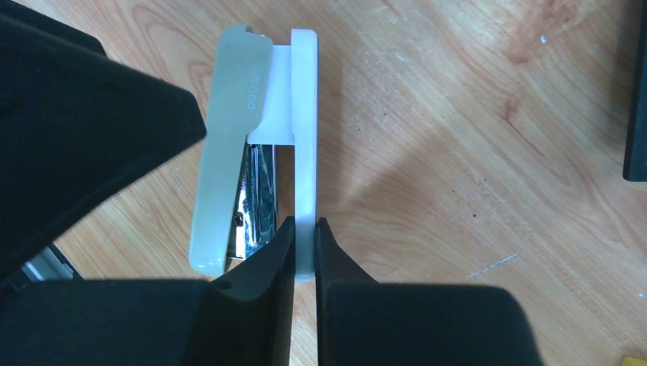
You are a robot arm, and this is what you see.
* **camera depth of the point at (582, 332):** 14 cm
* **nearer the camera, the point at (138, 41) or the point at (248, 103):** the point at (248, 103)
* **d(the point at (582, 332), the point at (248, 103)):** 17 cm
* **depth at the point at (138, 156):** 7 cm
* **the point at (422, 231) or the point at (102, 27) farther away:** the point at (102, 27)
